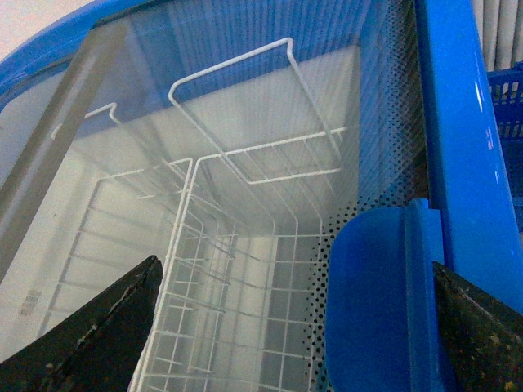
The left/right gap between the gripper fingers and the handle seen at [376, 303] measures 1.2 inches right.
